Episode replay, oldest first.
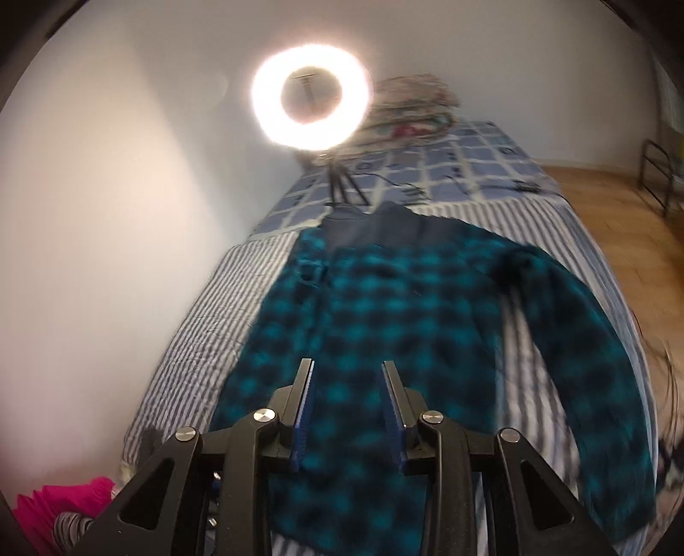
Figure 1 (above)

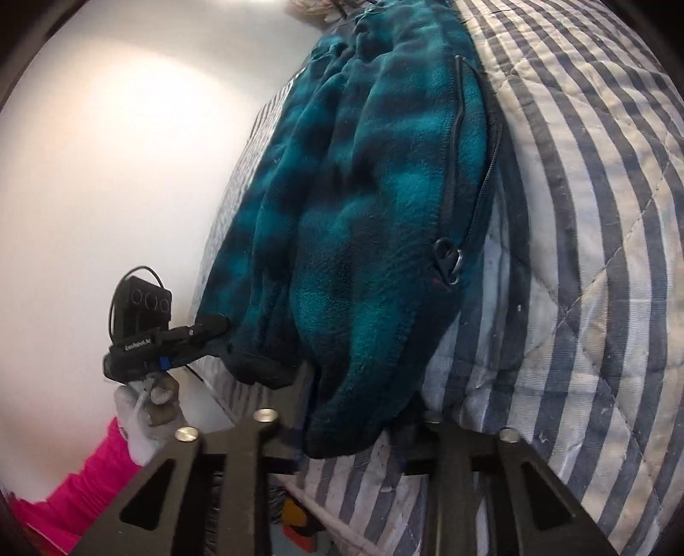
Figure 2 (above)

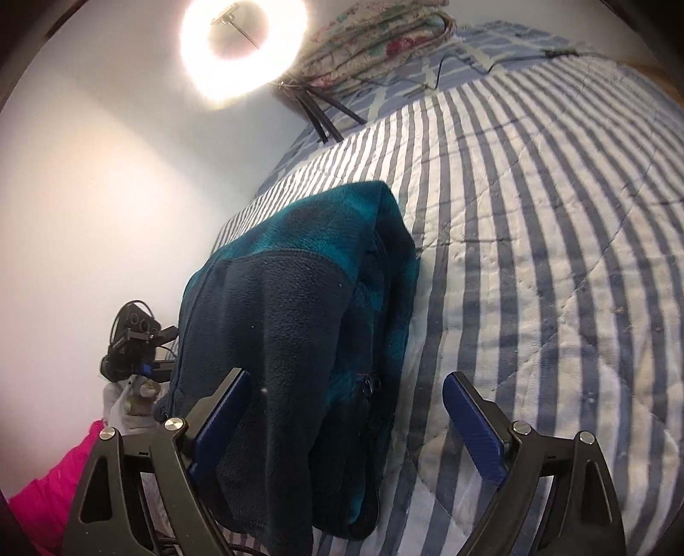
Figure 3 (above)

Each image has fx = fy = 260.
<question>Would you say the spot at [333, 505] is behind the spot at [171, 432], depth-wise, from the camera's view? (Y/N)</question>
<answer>Y</answer>
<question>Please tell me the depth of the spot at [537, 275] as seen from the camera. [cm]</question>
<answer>12.1</answer>
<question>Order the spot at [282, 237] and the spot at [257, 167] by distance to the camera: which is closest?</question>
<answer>spot at [282, 237]</answer>
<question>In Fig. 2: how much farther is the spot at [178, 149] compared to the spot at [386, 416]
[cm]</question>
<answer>39.3</answer>
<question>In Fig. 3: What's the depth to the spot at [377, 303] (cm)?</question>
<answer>15.7</answer>
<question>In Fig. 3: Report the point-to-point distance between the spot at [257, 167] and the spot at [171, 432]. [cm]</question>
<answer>88.8</answer>
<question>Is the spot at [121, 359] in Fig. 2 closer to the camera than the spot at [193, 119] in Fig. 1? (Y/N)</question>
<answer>Y</answer>
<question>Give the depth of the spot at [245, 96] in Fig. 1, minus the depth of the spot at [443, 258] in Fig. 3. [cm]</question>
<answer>62.8</answer>
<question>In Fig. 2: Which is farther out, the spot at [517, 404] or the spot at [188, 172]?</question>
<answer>spot at [188, 172]</answer>
